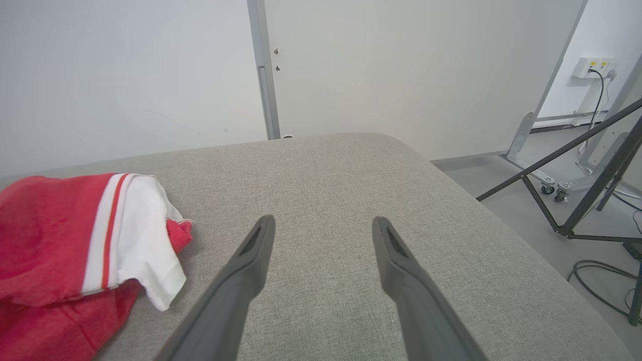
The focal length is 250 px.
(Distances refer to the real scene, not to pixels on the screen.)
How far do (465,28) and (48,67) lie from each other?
98.8cm

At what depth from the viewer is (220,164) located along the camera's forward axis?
1.182 ft

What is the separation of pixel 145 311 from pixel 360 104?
2.294 ft

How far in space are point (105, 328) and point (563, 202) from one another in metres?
1.31

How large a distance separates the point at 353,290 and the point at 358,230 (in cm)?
6.7

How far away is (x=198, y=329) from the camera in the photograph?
6.0 centimetres

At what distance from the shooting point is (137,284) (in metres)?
0.19

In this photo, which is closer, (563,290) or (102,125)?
(563,290)

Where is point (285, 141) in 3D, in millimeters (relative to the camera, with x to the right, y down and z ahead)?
(-61, -68, 444)

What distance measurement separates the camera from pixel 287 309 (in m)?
0.19

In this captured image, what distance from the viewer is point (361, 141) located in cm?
46.7

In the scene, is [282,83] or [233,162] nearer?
[233,162]

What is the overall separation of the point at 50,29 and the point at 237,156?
440mm

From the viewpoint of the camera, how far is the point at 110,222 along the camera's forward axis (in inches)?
7.30

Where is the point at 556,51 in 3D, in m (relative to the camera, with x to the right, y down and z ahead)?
(0.785, -0.426, 0.776)

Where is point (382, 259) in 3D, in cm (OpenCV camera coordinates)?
(2.2, 2.8, 8.6)

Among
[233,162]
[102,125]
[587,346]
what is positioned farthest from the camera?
[102,125]

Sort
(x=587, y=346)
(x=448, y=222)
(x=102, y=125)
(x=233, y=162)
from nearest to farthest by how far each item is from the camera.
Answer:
1. (x=587, y=346)
2. (x=448, y=222)
3. (x=233, y=162)
4. (x=102, y=125)

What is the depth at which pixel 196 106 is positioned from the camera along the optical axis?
1.885 feet

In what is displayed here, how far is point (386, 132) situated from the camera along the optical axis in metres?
0.83

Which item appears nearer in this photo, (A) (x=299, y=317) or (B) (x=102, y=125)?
(A) (x=299, y=317)

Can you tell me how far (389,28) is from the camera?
0.63 m

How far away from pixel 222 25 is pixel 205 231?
44.9cm
